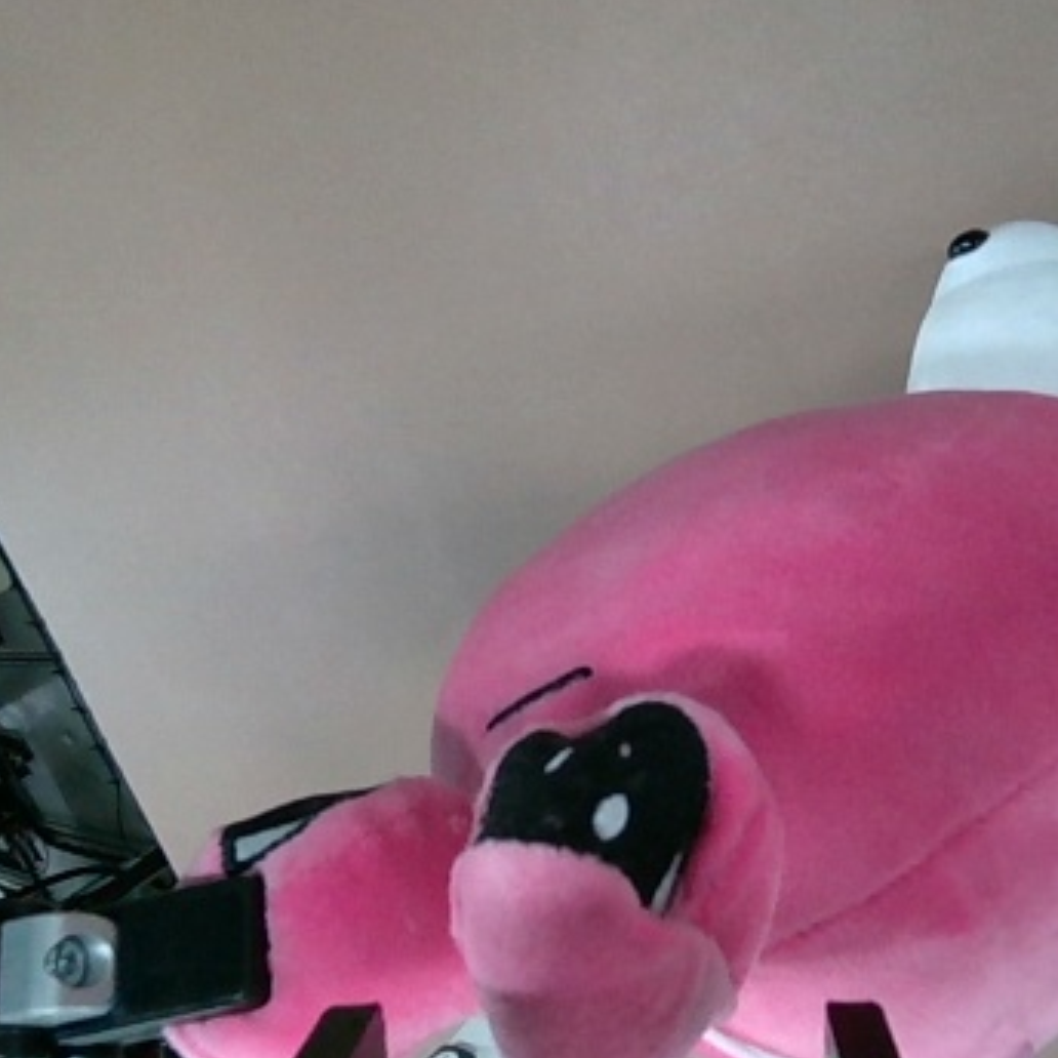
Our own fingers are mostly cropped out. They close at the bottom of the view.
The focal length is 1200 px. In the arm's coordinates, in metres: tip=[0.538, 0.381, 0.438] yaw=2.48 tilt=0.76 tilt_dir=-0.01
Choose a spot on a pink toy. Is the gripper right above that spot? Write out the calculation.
Pink toy: pixel (890, 705)
Going straight down, the gripper lands at: (632, 1023)
Error right in the image ≈ 0.007 m
Error up in the image ≈ 0.024 m
Image right, in the arm's axes = (cos(yaw), sin(yaw)) = (cos(2.48), sin(2.48)) = (-0.789, 0.614)
Image up, in the arm's axes = (-sin(yaw), cos(yaw)) = (-0.614, -0.789)
Move = error right * image right + error up * image up = 0.007 * (-0.789, 0.614) + 0.024 * (-0.614, -0.789) = (-0.020, -0.015) m
Goal = tip + move = (0.538, 0.381) + (-0.020, -0.015) = (0.518, 0.366) m
Length of the move = sqrt((-0.020)^2 + (-0.015)^2) = 0.025 m
Lined up (within 0.02 m)? 0.025 >= 0.02, so no
